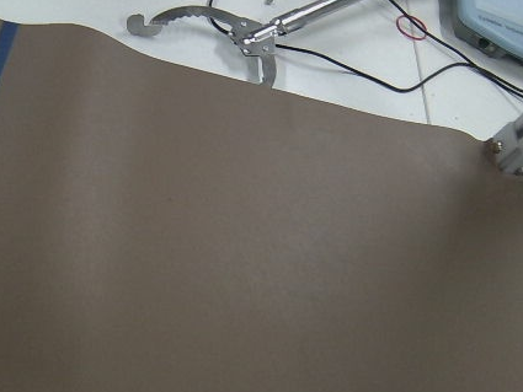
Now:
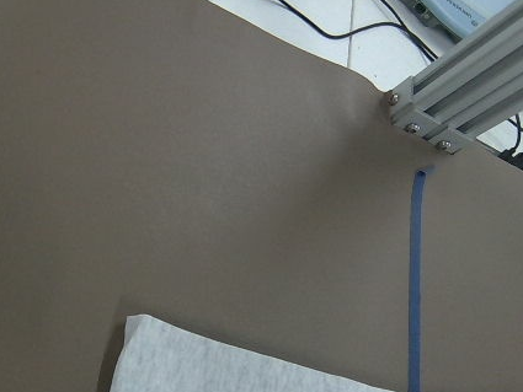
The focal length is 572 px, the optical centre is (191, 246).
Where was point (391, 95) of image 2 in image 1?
[494, 143]
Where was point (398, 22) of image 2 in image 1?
[464, 61]
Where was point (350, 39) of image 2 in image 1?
[422, 89]
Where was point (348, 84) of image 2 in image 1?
[447, 141]
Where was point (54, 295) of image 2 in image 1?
out of view
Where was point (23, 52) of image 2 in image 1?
[153, 183]
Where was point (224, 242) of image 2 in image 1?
[371, 324]
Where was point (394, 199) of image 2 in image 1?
[522, 245]
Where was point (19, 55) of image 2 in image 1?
[150, 188]
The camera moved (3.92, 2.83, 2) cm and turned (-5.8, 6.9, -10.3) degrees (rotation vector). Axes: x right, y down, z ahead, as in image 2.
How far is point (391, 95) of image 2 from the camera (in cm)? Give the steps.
Same point in image 1: (494, 143)
Lens distortion: small
With the camera's turn undone = (494, 143) rotated by (5.8, -6.9, 10.3) degrees = (433, 138)
Parallax in y = 138 - 95 = 43 px
Pixels from centre = 138 - 246 = -108 px
Depth = (focal length * move down - pixels from centre * move ahead) / parallax = (572 * 2.83 - (-108) * 2) / 43 = (1618.76 - (-216)) / 43 = 1834.76 / 43 = 42.7 cm
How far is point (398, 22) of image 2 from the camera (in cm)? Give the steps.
Same point in image 1: (464, 61)
Lens distortion: small
With the camera's turn undone = (464, 61) rotated by (5.8, -6.9, 10.3) degrees = (424, 52)
Parallax in y = 52 - 22 = 30 px
Pixels from centre = 52 - 246 = -194 px
Depth = (focal length * move down - pixels from centre * move ahead) / parallax = (572 * 2.83 - (-194) * 2) / 30 = (1618.76 - (-388)) / 30 = 2006.76 / 30 = 66.9 cm
